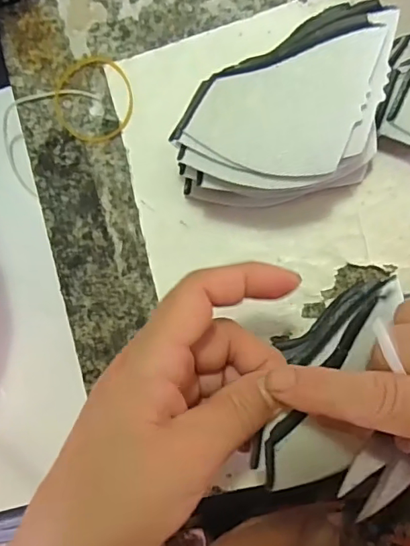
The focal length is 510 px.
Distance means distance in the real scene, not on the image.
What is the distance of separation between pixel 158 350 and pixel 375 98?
0.151 metres

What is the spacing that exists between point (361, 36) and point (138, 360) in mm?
173

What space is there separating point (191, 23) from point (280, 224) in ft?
0.395

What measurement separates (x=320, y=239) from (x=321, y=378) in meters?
0.105

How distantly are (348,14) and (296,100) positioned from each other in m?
0.047

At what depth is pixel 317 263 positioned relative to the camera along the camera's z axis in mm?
280

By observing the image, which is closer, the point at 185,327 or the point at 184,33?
the point at 185,327

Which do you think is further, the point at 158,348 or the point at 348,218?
the point at 348,218

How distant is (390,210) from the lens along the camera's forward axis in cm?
27.7

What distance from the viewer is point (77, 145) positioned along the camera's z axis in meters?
0.299

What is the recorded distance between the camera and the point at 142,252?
0.293m

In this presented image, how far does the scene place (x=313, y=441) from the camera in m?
0.220

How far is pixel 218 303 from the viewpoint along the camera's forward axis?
0.212 metres

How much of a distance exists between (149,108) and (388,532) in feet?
0.987

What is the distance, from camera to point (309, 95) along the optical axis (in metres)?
0.239

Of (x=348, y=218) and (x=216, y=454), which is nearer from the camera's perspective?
(x=216, y=454)

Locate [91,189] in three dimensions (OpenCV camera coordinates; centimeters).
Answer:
(-6.4, -4.7, 29.7)

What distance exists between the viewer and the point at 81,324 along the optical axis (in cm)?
29.4

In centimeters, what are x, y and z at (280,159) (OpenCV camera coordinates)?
(3.5, -5.2, 24.0)

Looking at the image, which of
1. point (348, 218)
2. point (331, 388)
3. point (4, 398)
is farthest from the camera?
point (4, 398)

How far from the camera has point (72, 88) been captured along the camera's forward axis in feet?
0.985

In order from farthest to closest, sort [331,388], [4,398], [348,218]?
1. [4,398]
2. [348,218]
3. [331,388]

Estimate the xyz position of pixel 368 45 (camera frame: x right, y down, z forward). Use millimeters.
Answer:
(73, -101, 238)
